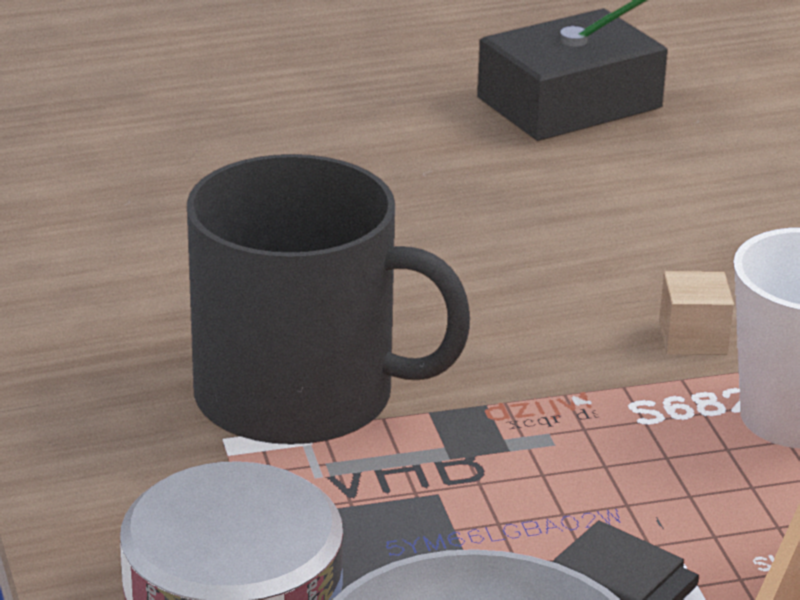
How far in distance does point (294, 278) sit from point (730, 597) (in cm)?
21.7

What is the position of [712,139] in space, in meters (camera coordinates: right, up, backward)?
(0.172, 0.088, -1.175)

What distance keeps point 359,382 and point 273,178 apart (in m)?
0.102

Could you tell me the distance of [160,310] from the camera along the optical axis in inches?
39.94

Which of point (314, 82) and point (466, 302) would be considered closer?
point (466, 302)

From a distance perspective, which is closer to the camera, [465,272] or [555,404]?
[555,404]

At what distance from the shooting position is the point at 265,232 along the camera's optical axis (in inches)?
37.86

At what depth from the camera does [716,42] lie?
1282mm

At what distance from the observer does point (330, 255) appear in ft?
2.873

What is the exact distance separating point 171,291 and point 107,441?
125 mm

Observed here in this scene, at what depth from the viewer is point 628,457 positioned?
3.014 ft

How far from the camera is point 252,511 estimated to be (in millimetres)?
824

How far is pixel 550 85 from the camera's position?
114.8cm

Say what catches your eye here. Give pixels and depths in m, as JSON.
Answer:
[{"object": "cube", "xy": [696, 313], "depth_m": 0.979}]

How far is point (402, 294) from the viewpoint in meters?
1.031

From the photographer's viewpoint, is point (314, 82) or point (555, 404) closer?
point (555, 404)

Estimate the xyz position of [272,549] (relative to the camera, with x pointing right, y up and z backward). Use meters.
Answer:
(-0.048, -0.094, -0.804)

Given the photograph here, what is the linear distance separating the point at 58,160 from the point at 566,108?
0.275 meters
